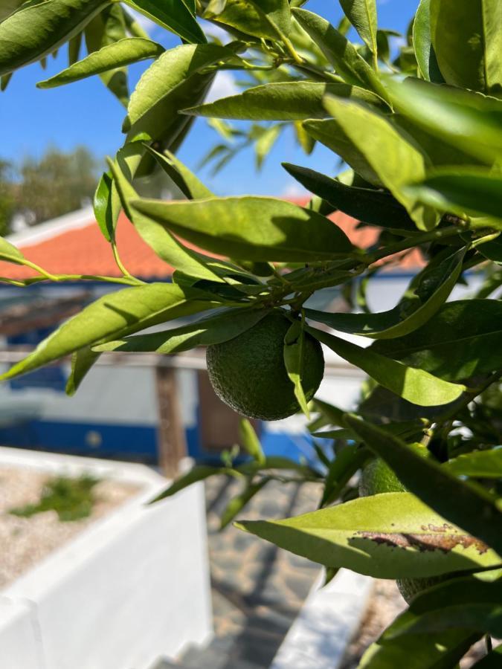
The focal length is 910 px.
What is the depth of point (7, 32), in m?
0.495
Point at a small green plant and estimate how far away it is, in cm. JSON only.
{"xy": [63, 499], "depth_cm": 324.5}
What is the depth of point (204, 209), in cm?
39.6
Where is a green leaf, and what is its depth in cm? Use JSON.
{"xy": [250, 227], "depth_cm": 41.4}
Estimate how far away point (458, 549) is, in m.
0.447
